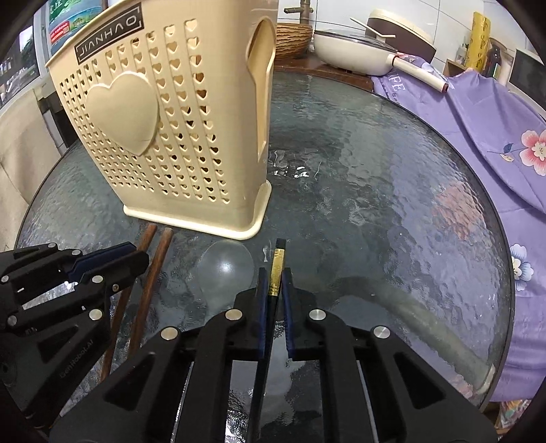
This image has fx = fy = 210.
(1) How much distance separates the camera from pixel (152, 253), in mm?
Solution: 142
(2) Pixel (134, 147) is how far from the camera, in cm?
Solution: 9.4
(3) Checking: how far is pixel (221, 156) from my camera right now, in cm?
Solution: 9.3
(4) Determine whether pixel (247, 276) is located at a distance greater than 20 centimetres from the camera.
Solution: no
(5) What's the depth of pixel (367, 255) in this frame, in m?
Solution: 0.145
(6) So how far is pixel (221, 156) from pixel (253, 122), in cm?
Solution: 2.2
